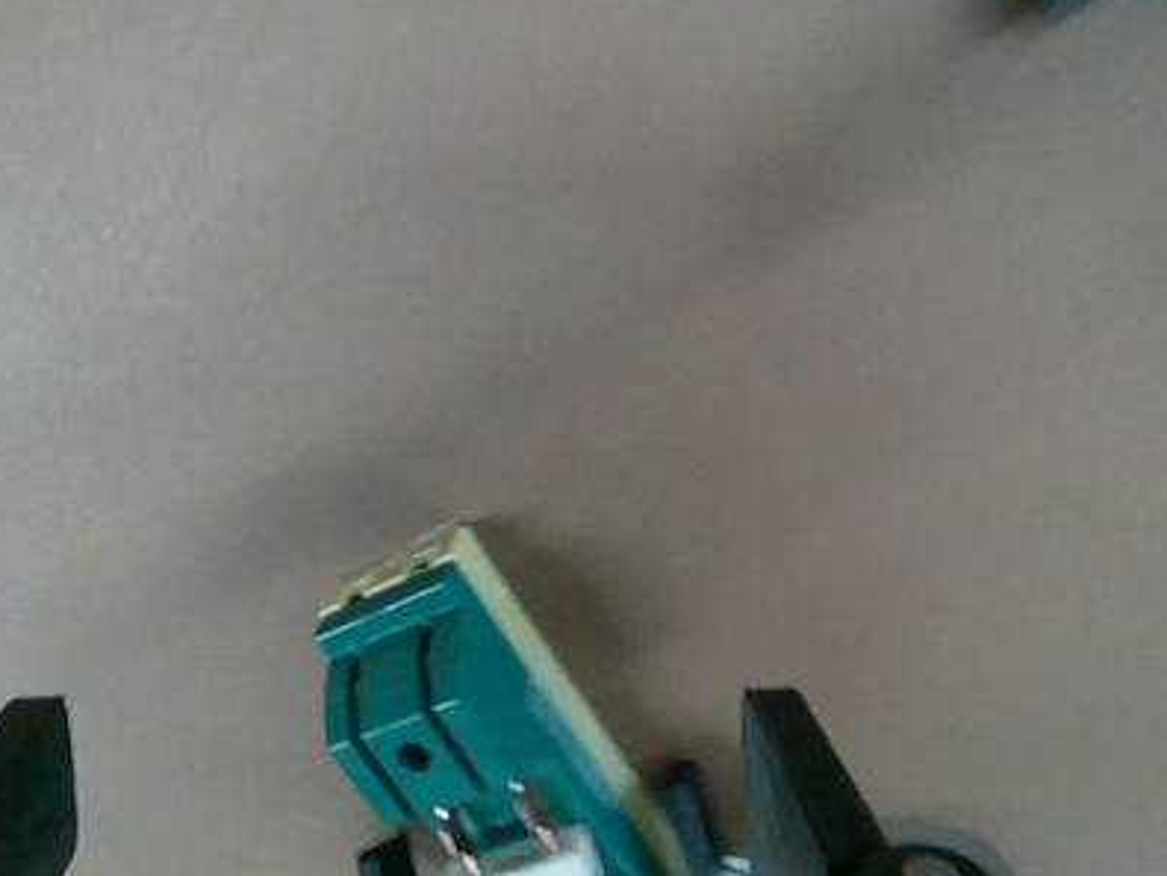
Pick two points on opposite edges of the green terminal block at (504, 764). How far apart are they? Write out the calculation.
Physical size ~ 5.3 cm
Edge pixels: (418, 823), (589, 708)
Size in the image = sqrt((589 - 418)**2 + (823 - 708)**2) = 206 px
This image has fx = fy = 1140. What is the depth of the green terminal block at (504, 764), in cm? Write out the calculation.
Distance = focal length * physical size / size in the image = 1140 * 5.3 / 206 = 29.3 cm
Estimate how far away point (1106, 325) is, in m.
0.249
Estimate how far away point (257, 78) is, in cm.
27.0
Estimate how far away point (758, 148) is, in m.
0.251
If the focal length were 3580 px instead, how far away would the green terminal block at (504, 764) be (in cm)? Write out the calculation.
Distance = focal length * physical size / size in the image = 3580 * 5.3 / 206 = 92.1 cm
